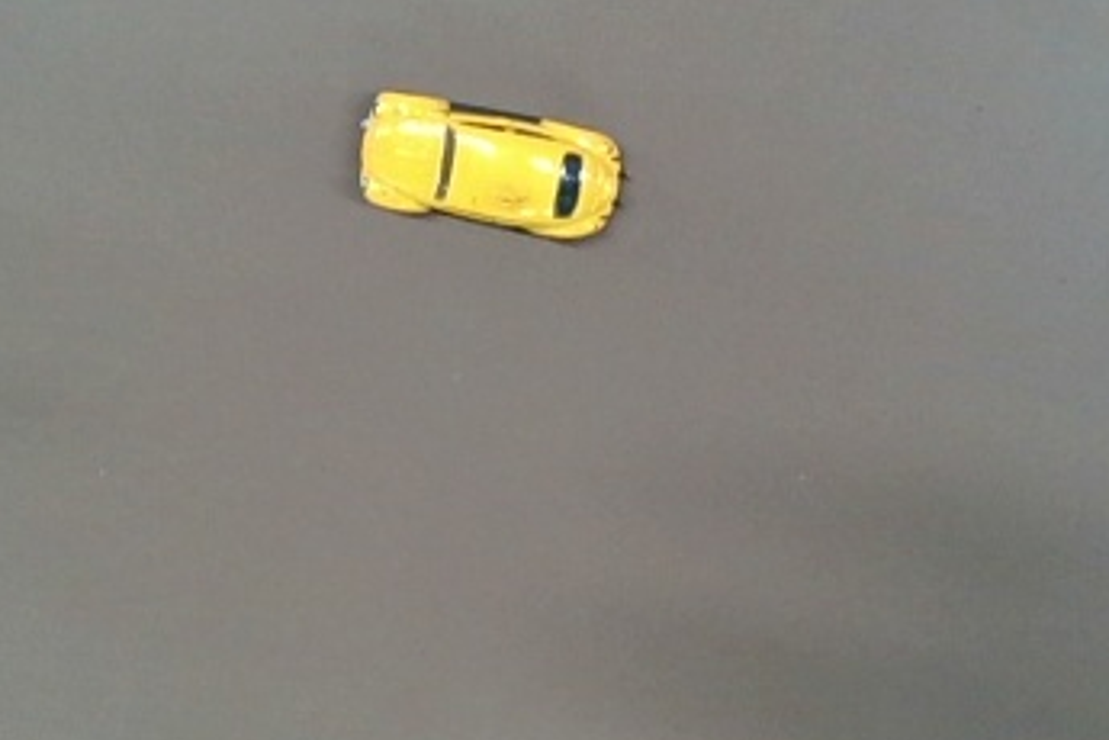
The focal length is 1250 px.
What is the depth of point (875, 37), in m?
0.513
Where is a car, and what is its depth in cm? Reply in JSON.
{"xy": [432, 156], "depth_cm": 50.4}
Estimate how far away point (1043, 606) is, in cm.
55.9
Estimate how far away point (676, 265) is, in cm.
53.8
